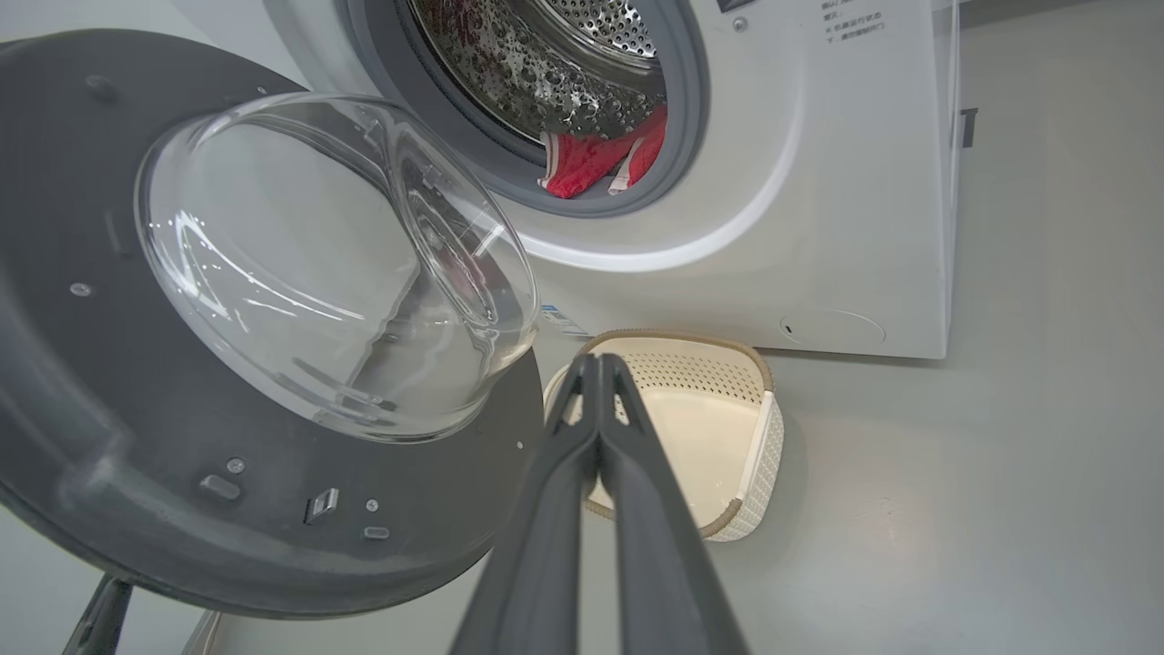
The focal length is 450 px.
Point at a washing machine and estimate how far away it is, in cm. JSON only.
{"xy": [774, 242], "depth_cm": 39.0}
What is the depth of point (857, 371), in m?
0.542
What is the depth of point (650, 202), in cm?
42.2
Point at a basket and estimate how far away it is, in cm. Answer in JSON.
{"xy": [701, 374], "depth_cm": 58.3}
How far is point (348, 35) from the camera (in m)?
0.377
